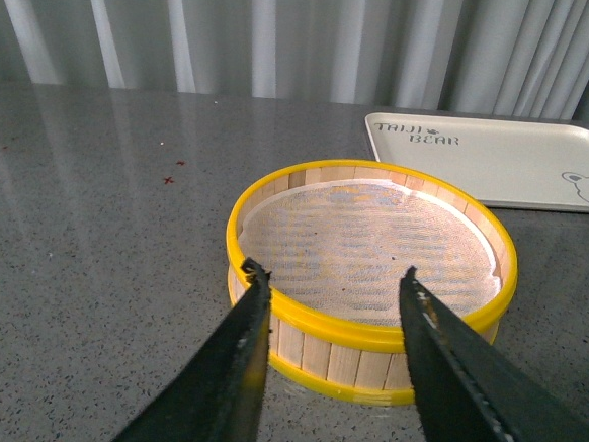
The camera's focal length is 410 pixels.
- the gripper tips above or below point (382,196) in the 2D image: below
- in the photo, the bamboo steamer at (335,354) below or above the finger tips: below
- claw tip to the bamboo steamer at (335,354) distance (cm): 15.0
